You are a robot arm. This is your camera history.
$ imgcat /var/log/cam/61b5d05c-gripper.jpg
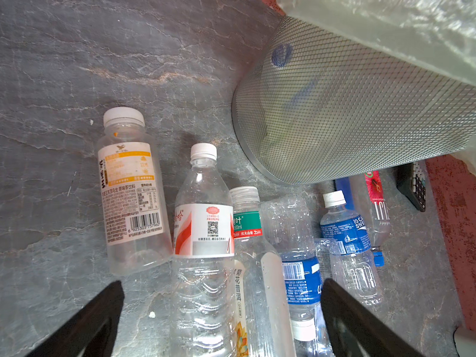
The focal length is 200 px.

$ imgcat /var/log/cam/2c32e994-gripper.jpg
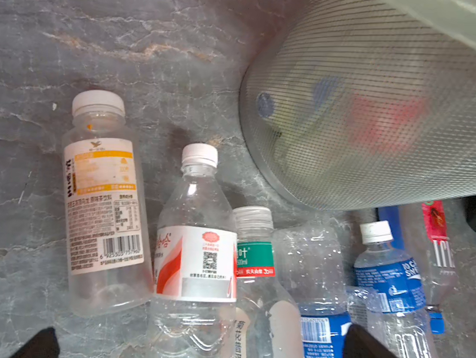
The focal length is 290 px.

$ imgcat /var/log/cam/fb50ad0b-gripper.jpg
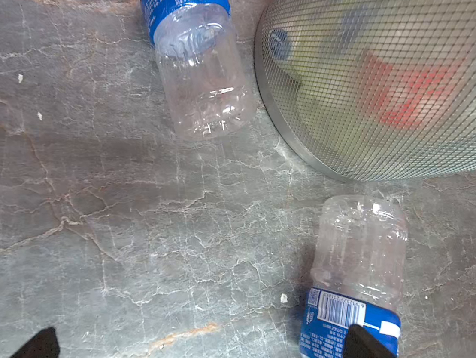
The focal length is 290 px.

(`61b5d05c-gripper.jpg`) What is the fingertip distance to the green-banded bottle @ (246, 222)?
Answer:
14.8cm
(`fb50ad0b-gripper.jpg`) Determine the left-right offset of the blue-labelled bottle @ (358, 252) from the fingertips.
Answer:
right: 11.5cm
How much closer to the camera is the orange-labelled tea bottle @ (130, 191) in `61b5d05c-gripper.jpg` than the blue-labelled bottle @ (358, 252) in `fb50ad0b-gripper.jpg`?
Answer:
3.0cm
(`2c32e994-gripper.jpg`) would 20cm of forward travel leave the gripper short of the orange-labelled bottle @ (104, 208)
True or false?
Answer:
false
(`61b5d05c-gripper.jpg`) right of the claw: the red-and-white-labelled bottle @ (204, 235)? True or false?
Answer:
false
